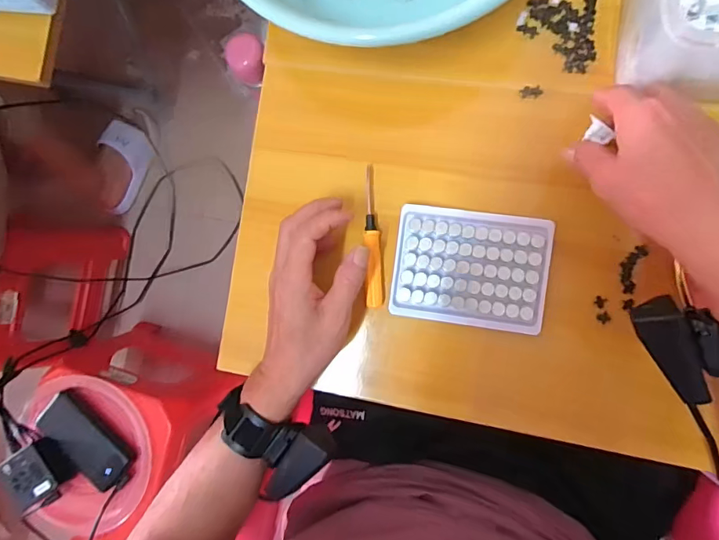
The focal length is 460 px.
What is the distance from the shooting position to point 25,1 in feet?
1.41

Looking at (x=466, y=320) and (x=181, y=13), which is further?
(x=181, y=13)

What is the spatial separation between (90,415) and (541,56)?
69.8 centimetres

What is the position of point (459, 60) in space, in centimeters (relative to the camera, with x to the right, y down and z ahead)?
(9.1, -18.9, 41.3)

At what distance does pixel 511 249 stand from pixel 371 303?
0.422 feet

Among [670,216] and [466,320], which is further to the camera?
[466,320]

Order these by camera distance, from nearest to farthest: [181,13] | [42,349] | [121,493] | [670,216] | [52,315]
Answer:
[670,216]
[121,493]
[42,349]
[181,13]
[52,315]

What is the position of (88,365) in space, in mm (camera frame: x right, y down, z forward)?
(-481, 169, 813)

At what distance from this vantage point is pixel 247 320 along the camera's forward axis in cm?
44.7

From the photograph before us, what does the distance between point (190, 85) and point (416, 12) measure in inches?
25.76

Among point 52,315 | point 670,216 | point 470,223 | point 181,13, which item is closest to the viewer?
point 670,216

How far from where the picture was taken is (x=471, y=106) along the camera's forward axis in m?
0.42

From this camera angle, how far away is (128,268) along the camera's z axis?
3.019 feet

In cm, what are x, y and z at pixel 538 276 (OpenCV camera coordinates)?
(15.0, 0.6, 38.5)

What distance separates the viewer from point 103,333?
0.84m

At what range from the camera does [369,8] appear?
1.320 ft

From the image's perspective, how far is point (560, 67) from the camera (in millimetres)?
394

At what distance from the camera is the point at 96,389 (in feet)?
2.10

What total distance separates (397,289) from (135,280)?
2.279 feet

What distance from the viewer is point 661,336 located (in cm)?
30.0

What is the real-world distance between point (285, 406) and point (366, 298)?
11.3 cm

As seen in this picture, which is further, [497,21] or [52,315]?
[52,315]

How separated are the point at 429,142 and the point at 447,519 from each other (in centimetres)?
34.1
